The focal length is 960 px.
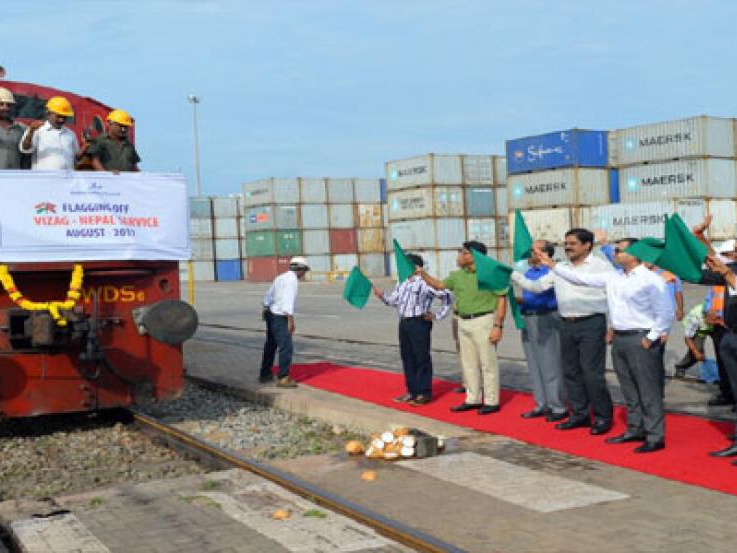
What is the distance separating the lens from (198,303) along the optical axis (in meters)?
38.6

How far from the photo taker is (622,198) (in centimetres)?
3927

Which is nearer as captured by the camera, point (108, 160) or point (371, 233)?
point (108, 160)

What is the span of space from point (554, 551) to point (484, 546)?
1.31 ft

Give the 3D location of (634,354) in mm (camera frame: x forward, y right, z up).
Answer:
(7876, 2194, -643)

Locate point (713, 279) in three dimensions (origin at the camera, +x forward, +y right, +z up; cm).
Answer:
(837, 303, -3)

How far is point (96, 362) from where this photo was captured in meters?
9.10

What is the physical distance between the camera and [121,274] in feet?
29.8

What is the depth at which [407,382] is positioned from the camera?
1063cm

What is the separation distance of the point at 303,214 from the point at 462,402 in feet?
165

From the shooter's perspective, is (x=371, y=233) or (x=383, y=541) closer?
(x=383, y=541)

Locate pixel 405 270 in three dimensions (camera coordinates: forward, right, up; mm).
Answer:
(10820, 418, 67)

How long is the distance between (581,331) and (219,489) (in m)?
3.49

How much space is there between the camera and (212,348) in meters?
18.0

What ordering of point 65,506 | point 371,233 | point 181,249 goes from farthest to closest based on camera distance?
1. point 371,233
2. point 181,249
3. point 65,506

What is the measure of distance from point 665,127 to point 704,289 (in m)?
6.73

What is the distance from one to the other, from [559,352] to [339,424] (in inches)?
91.5

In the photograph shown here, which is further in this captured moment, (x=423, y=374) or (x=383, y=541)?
(x=423, y=374)

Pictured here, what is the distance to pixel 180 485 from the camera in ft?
23.6

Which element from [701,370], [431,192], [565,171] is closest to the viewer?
[701,370]

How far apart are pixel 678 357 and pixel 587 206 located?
26.3 meters

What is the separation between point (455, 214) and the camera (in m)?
48.7

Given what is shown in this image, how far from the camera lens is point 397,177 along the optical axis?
50.4 meters
